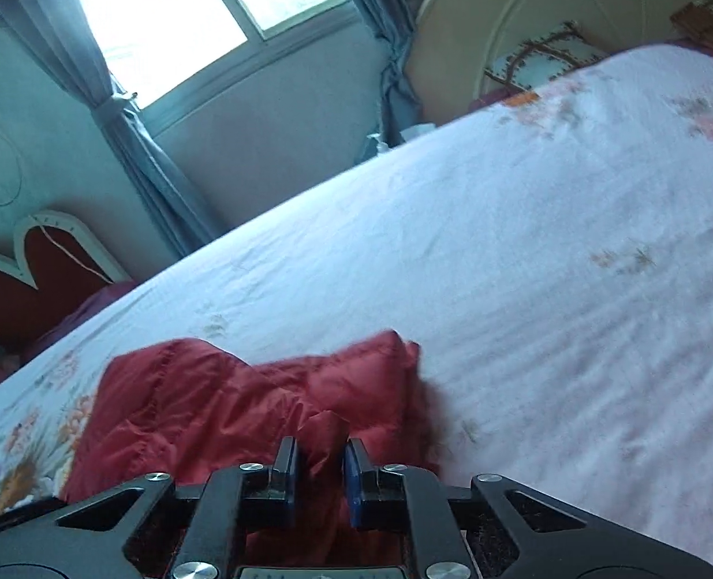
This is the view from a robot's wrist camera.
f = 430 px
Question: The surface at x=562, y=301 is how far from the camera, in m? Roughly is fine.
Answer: 0.25 meters

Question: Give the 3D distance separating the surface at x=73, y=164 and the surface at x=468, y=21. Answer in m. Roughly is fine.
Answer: 1.47 meters

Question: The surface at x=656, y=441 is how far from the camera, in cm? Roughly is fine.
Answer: 16 centimeters

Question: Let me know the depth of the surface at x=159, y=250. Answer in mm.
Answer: 1543 millimeters

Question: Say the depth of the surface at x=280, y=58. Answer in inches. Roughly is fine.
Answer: 51 inches

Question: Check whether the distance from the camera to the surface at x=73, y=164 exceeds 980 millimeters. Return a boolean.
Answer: true

